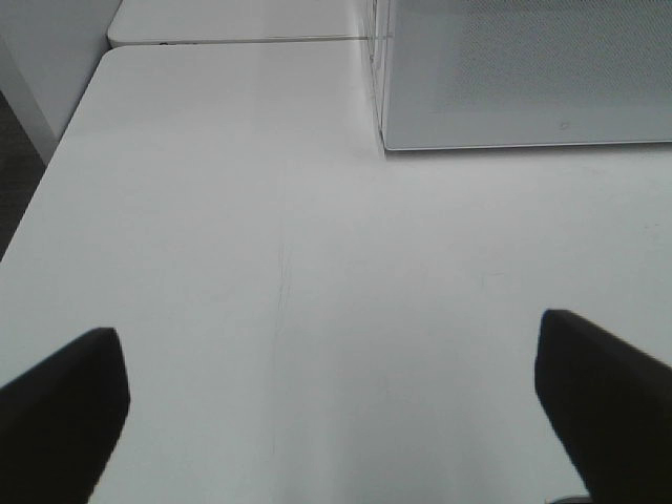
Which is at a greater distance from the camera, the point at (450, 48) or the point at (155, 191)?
the point at (155, 191)
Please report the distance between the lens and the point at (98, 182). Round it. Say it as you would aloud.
twenty-one inches
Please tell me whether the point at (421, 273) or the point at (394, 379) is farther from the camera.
the point at (421, 273)
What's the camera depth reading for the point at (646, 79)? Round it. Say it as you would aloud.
eighteen inches
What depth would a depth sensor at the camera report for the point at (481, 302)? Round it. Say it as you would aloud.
seventeen inches
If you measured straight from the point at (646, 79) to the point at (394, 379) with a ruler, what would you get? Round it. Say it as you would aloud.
fourteen inches
